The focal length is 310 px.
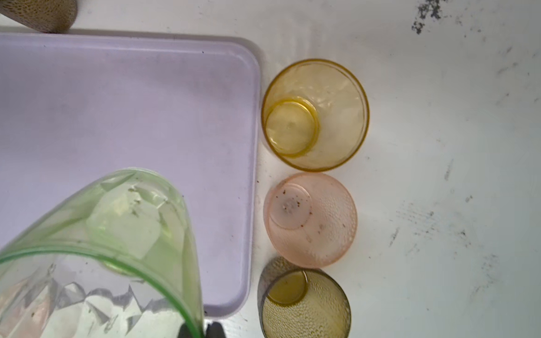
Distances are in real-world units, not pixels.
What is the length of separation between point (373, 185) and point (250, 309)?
0.178 m

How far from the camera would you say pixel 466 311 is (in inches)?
14.91

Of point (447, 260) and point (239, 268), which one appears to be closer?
point (239, 268)

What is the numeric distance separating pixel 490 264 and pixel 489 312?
0.047 metres

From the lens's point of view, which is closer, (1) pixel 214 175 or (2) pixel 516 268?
(1) pixel 214 175

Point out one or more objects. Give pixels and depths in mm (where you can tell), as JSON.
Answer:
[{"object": "tray stand amber", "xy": [314, 114], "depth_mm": 346}, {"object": "bright green glass", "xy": [75, 299]}]

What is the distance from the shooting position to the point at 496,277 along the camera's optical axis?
383 mm

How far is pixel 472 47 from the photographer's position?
1.235ft

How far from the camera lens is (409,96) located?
0.366m

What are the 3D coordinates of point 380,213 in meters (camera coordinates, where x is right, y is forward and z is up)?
(0.109, 0.362, -0.043)

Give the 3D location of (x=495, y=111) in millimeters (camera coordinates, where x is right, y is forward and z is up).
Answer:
(224, 381, 57)

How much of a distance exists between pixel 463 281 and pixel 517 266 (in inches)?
2.17

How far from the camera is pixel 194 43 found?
315 millimetres

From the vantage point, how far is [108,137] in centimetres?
30.8

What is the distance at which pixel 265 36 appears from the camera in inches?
13.34

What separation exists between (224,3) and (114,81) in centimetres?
14.3

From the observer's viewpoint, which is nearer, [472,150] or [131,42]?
[131,42]

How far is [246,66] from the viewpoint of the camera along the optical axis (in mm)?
332
